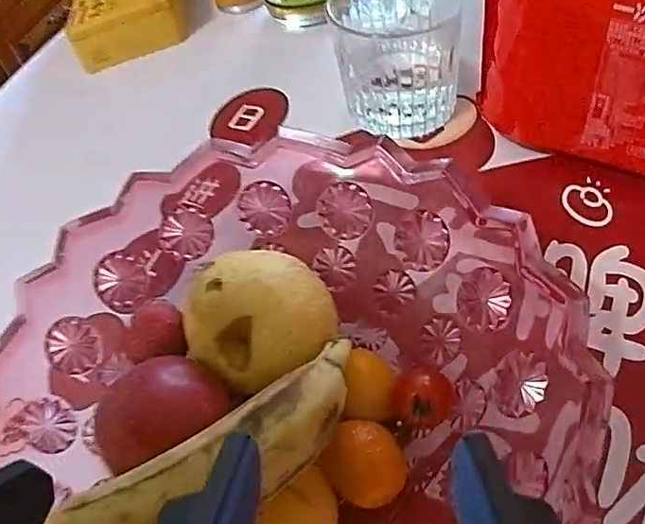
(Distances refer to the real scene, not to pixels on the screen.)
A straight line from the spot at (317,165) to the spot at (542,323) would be 136 mm long.
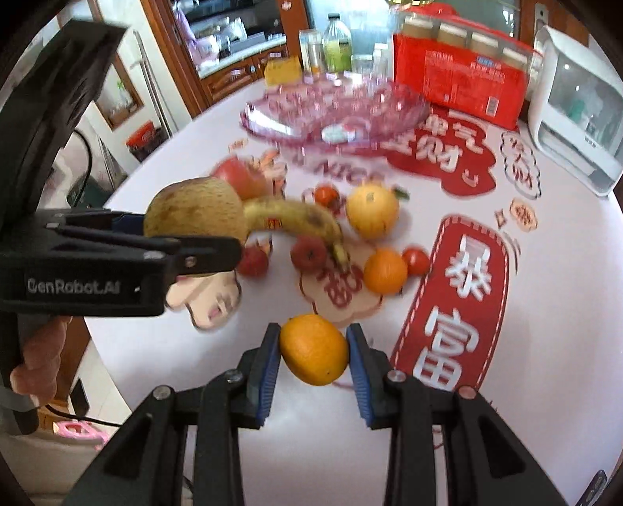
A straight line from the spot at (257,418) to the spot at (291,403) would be 128 mm long.
